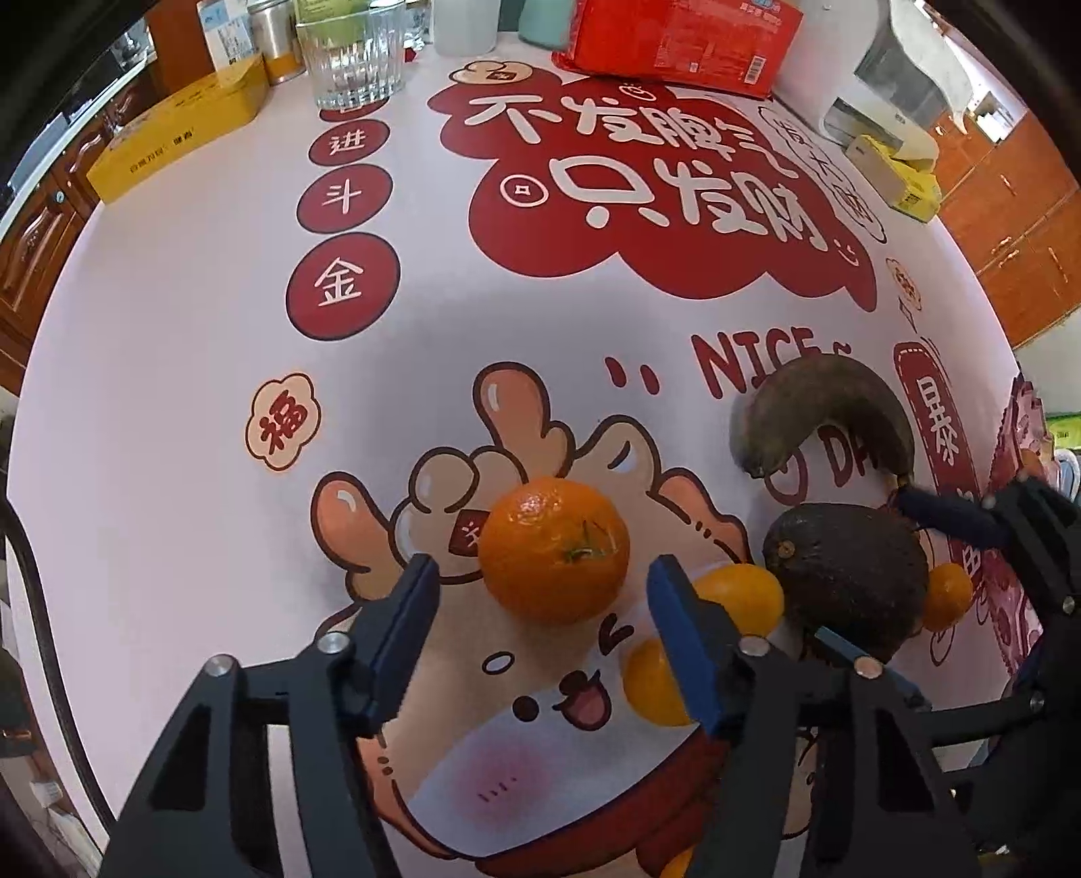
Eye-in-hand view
The round orange tangerine is roughly 0.042 m across.
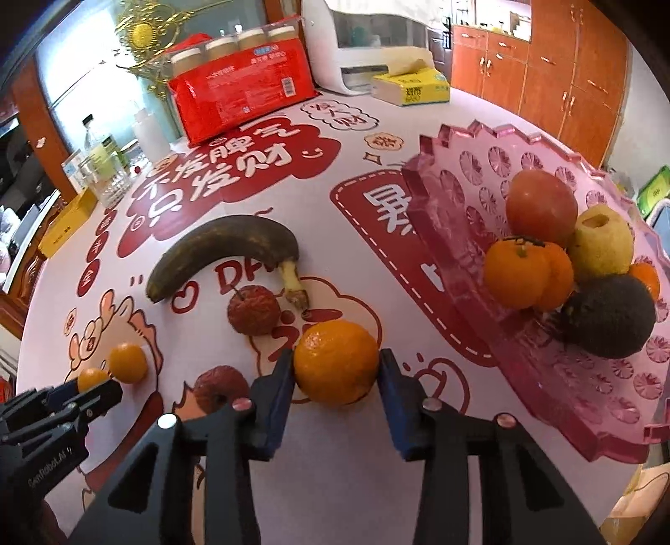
The larger orange is roughly 0.037 m across.
